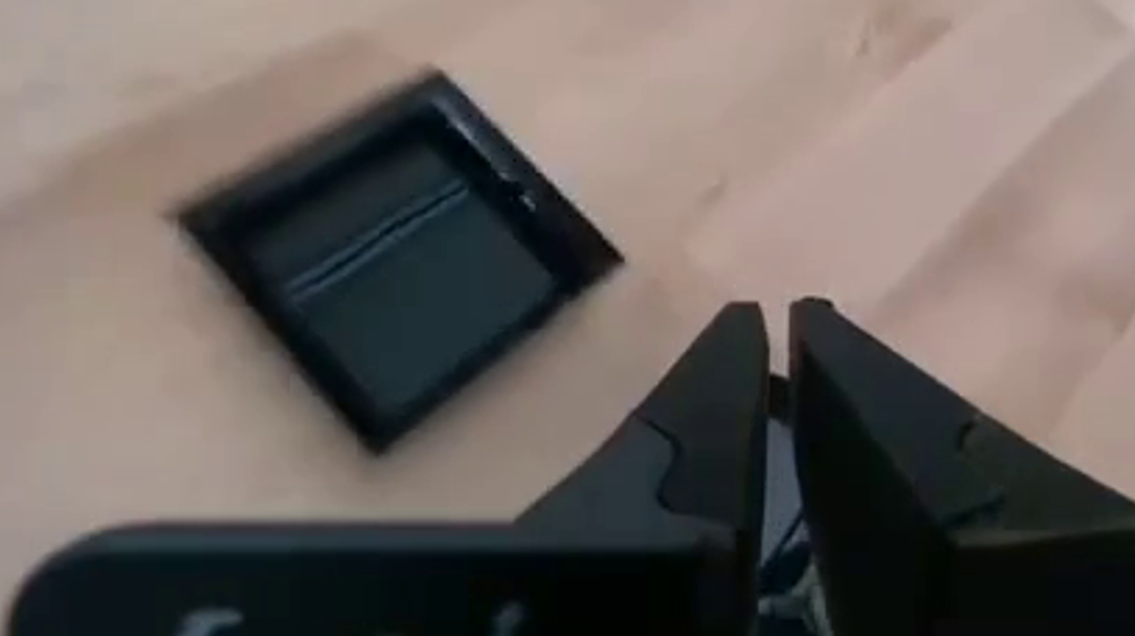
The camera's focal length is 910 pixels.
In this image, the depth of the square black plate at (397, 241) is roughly 7 inches.
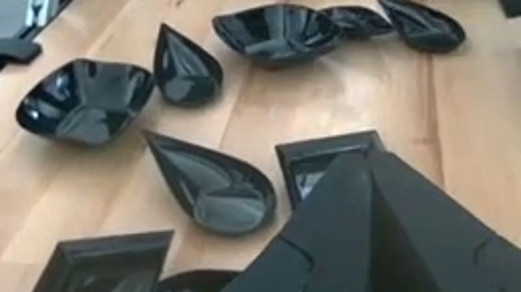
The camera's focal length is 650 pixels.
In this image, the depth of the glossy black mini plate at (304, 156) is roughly 15 inches.
